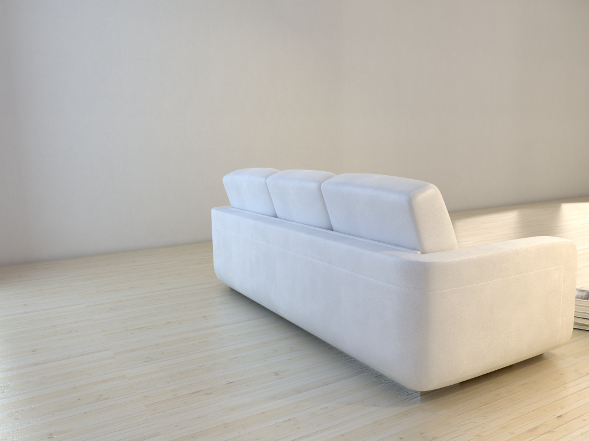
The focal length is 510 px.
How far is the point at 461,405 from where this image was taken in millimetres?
1938

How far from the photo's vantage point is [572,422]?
1802 millimetres

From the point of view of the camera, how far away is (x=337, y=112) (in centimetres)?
610

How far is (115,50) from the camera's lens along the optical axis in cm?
477

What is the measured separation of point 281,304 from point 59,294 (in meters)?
1.76

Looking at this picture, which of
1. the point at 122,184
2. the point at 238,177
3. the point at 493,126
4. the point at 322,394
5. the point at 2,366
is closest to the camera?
the point at 322,394

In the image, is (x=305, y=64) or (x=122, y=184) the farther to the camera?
(x=305, y=64)

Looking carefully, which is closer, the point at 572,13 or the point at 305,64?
the point at 305,64

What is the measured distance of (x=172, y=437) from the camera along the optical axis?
1768mm

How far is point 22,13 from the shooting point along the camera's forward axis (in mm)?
4365

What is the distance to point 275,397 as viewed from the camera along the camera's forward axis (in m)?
2.03

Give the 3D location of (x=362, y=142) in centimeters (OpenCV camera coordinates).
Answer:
(84, -97, 633)

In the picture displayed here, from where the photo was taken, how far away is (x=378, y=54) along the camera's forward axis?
20.7 feet

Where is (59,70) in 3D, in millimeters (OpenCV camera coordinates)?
(-2098, -1343, 4554)

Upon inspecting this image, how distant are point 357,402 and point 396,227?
27.6 inches

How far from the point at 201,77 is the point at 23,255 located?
7.85 feet

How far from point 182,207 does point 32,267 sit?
1.50 m

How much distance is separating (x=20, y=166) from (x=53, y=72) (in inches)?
34.9

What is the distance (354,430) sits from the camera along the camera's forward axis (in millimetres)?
1781

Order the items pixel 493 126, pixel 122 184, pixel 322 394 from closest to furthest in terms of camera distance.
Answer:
pixel 322 394, pixel 122 184, pixel 493 126

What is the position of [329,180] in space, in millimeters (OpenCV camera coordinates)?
(165, -192, 2419)

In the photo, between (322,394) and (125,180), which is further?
(125,180)

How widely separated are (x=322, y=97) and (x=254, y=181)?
321 cm
